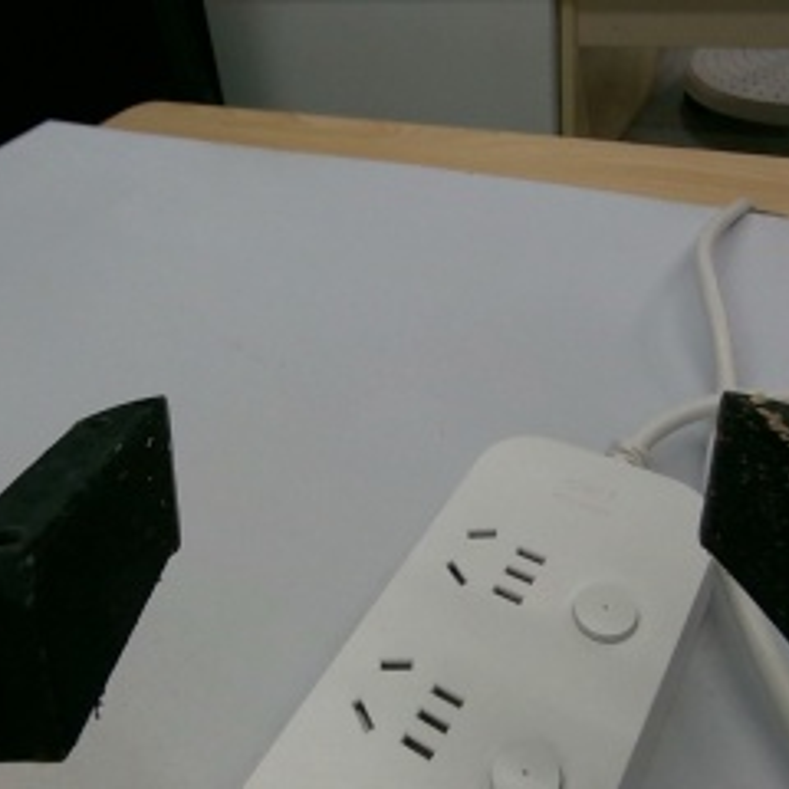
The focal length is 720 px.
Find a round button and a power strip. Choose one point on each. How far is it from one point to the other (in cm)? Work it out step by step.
Round button: at (606, 609), depth ≈ 16.6 cm
Power strip: at (494, 685), depth ≈ 15.9 cm
Gap in the image plane ≈ 3.1 cm
Depth gap = 16.6 - 15.9 = 0.7 cm
Total distance = √(gap in the image plane² + depth gap²) = √(3.1² + 0.7²) = 3.2 cm
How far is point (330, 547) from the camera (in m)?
0.232
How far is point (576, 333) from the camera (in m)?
0.292
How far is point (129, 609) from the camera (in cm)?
8.4
